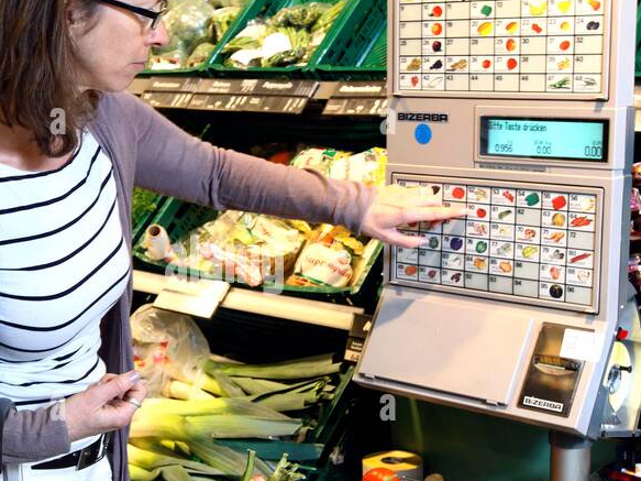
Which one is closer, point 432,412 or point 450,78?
point 450,78

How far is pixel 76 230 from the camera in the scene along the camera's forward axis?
2049mm

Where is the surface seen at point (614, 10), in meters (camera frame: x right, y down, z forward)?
(0.45, -0.35, 2.02)

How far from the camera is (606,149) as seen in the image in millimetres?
2070

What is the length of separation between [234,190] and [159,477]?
945 mm

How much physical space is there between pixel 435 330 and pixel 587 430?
33 centimetres

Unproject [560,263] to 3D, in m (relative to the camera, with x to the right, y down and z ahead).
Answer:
(0.40, 0.04, 2.16)

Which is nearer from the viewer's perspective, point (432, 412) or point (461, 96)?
point (461, 96)

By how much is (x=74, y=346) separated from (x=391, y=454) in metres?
0.90

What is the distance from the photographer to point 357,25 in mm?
3196

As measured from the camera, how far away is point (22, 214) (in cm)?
197

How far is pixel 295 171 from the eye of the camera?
2.41m

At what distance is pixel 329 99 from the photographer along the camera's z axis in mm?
2956

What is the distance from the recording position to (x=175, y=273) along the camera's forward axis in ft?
10.6

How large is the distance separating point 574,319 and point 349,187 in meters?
0.48

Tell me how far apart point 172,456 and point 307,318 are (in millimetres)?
589

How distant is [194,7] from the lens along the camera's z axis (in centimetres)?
368

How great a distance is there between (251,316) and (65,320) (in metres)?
1.55

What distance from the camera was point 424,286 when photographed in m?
2.35

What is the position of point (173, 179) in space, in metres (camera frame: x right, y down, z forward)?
(-0.28, -0.11, 2.42)
